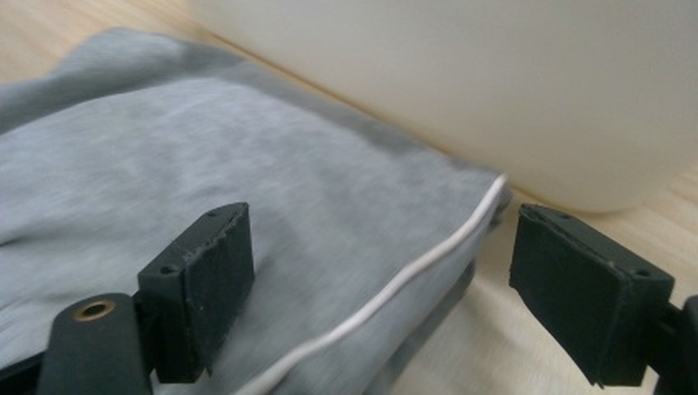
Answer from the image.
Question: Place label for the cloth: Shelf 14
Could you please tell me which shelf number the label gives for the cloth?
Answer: The label gives shelf 14 for the cloth.

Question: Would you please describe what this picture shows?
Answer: Two dark gripper jaws are open around a piece of folded cloth with a pale cord or trim along it, lying on a light wood-look surface beside a smooth off-white object.

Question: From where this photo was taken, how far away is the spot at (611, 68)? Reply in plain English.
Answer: The spot at (611, 68) appears at a camera distance of 3.1 inches.

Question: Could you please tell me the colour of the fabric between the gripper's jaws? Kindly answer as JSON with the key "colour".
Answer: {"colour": "grey"}

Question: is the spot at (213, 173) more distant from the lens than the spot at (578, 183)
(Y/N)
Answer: Y

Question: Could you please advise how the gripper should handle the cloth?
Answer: Close the jaws gently on a fold of the cloth and lift slowly so that it doesn't snag or slip.

